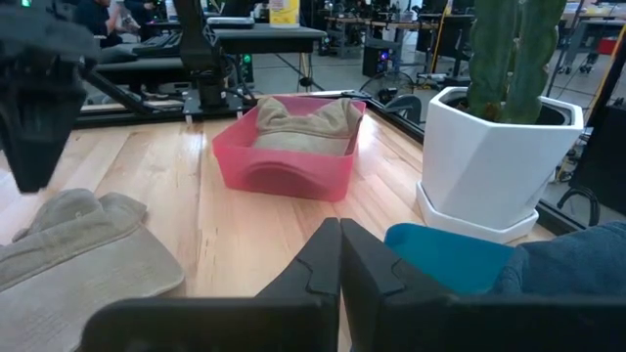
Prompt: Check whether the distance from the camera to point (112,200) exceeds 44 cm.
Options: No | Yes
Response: No

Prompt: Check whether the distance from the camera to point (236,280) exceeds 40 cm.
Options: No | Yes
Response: No

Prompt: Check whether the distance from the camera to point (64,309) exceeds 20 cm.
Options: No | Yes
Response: Yes

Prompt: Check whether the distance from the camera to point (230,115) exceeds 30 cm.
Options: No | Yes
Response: Yes

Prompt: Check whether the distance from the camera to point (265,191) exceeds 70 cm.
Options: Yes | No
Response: No

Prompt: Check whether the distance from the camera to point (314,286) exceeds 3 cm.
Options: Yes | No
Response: Yes

